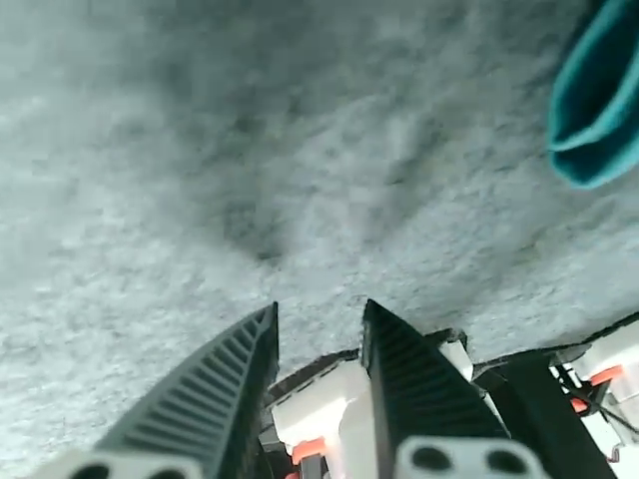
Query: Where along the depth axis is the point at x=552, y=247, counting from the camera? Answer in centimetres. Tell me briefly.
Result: 17.2 cm or so.
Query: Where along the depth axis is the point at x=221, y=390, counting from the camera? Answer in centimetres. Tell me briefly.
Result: 9.1 cm or so.
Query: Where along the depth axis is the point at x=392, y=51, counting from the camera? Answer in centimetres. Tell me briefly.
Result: 8.3 cm or so.
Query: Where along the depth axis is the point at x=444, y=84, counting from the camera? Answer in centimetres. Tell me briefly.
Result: 9.3 cm or so.
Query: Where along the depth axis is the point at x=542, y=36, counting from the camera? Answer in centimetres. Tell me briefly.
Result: 9.0 cm or so.
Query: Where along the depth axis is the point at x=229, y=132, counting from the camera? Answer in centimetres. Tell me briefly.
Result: 8.7 cm or so.
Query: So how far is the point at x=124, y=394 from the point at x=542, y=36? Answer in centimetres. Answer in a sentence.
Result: I get 16.7 cm.
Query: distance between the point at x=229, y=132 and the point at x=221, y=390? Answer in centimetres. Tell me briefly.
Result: Best guess: 5.1 cm.
